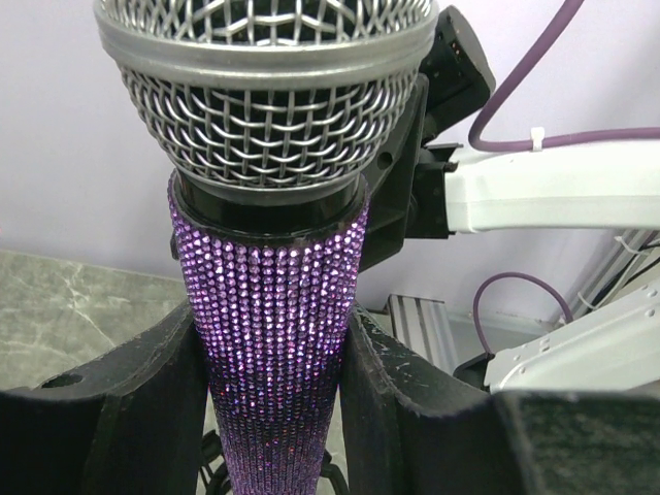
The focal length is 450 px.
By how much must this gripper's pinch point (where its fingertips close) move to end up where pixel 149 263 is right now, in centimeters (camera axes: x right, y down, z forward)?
(-27.8, 0.8, 55.7)

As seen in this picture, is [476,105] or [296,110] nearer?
[296,110]

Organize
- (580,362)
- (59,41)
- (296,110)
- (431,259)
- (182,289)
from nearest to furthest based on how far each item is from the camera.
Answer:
(296,110) → (580,362) → (59,41) → (182,289) → (431,259)

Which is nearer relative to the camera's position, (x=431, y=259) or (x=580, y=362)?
(x=580, y=362)

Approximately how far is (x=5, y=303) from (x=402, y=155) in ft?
1.92

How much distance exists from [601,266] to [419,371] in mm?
722

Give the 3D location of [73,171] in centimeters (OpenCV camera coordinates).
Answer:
(-36.9, -10.9, 61.3)

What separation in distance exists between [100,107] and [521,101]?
537mm

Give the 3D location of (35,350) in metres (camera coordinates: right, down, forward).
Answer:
(-0.363, 0.127, 0.520)

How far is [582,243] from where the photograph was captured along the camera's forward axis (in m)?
0.69

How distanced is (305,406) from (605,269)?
70.3cm

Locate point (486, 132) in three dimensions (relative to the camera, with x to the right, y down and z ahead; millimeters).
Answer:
(200, -148, 590)

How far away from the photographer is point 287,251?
0.08m

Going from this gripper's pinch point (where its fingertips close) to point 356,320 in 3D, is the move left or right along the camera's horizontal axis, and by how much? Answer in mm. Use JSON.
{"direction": "right", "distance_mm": 24}

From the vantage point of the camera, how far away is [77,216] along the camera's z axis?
655 millimetres

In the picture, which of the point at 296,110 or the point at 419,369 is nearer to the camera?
the point at 296,110

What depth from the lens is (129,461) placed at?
0.06 m

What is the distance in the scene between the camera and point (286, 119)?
64 mm

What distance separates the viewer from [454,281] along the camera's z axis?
29.01 inches

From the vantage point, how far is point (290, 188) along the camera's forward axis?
0.243ft

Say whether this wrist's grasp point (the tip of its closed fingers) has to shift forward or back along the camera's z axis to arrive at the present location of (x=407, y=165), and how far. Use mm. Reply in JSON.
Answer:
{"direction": "forward", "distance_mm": 100}

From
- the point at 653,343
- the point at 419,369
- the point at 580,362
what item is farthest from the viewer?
the point at 580,362

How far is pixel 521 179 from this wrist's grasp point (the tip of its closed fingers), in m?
0.23

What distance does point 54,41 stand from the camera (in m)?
0.51

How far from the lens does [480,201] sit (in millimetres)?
328

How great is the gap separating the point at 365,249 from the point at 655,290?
23.5 cm
